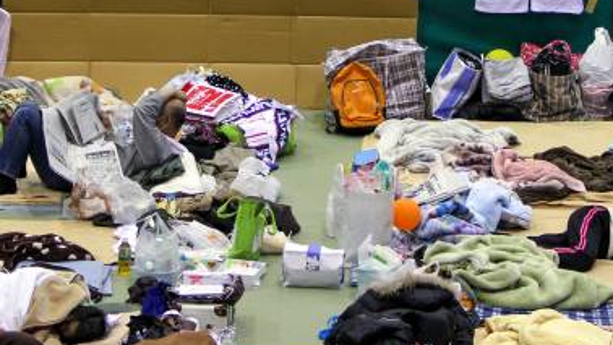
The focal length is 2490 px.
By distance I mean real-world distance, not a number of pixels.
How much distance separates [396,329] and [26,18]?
19.7ft

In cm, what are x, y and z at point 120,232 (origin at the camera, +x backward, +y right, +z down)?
(-1656, -123, 40)

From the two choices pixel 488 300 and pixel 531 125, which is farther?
pixel 531 125

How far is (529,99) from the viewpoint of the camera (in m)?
18.9

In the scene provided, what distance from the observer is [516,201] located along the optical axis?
55.5ft

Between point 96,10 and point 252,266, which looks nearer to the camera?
point 252,266

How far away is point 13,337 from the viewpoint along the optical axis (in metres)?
14.3

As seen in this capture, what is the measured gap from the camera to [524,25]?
19.6 metres

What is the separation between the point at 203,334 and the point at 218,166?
3.51 meters

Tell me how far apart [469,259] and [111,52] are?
4426 millimetres

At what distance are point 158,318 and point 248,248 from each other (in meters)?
1.64

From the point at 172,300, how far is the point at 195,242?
1256 mm

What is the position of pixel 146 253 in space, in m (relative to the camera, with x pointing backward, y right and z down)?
(-16.00, -1.02, 0.52)

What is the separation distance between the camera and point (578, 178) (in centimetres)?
1765

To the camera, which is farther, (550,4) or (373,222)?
(550,4)

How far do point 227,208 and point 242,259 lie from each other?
0.71 meters

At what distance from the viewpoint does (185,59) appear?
19.3 metres

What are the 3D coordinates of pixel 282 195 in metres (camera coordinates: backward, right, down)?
(-17.64, -0.17, 0.16)

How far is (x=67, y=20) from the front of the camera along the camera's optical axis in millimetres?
19280

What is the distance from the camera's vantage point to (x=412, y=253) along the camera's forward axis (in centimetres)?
1635

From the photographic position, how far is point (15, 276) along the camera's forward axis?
15.1 m
